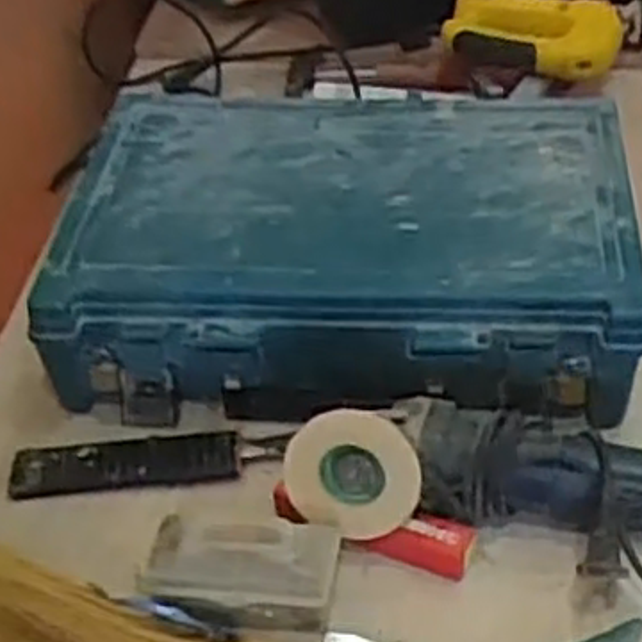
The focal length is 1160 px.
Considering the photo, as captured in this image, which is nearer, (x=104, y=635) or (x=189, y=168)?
(x=104, y=635)

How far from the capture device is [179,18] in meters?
1.367

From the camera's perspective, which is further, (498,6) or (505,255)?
(498,6)

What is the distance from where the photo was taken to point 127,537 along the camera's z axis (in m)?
0.863

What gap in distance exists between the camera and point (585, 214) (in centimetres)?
93.6

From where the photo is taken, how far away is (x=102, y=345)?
0.918 meters

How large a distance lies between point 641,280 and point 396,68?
56.4 centimetres

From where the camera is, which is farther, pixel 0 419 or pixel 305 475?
pixel 0 419

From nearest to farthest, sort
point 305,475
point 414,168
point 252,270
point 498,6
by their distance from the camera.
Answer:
1. point 305,475
2. point 252,270
3. point 414,168
4. point 498,6

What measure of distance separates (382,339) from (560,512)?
0.188 metres

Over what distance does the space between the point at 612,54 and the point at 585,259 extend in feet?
1.490

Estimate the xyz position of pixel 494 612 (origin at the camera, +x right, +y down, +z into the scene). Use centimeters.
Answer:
(12.1, 20.3, 79.2)

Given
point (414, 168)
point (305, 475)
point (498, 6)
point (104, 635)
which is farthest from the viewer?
point (498, 6)

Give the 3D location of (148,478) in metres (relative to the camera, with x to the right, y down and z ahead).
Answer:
(-0.133, 0.123, 0.906)

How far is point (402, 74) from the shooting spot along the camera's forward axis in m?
1.343

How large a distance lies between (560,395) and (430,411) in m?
0.118

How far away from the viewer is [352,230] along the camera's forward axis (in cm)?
94.7

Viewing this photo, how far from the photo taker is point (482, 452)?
0.817 meters

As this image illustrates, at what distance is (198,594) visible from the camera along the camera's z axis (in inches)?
30.29

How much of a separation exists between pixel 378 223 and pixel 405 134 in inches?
5.60

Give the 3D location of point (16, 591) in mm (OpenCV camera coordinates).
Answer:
(-184, 164, 708)

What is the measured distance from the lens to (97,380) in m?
0.943

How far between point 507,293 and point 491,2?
1.650 ft
